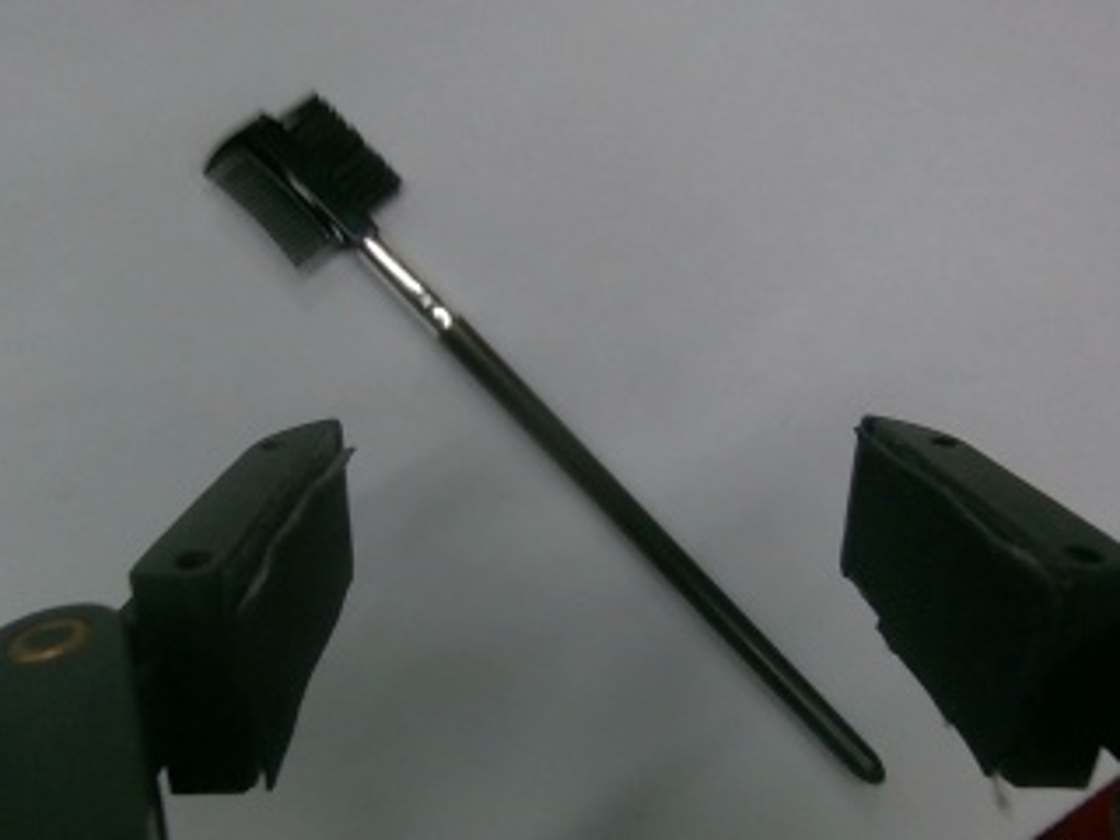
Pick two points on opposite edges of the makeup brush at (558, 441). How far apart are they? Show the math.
Physical size ~ 17.0 cm
Opposite edges: (252, 121), (881, 778)
Apparent size = sqrt((881 - 252)**2 + (778 - 121)**2) = 910 px
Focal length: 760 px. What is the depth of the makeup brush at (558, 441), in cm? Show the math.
Distance from the camera = focal length * physical size / apparent size = 760 * 17.0 / 910 = 14.2 cm
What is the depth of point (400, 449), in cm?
13.8
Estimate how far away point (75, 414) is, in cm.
13.0
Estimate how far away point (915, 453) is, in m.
0.087
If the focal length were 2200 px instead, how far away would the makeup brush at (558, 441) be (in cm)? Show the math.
Distance from the camera = focal length * physical size / apparent size = 2200 * 17.0 / 910 = 41.1 cm
